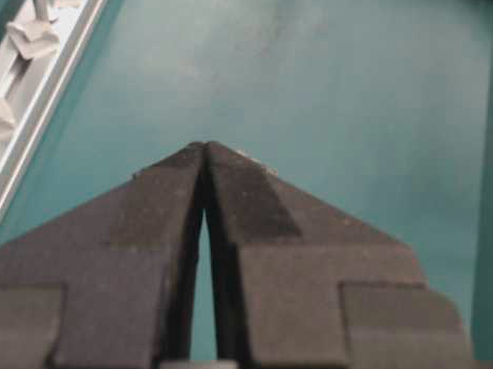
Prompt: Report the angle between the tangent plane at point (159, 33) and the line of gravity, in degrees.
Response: 90°.

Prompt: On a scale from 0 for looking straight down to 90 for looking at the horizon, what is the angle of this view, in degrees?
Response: 28°.

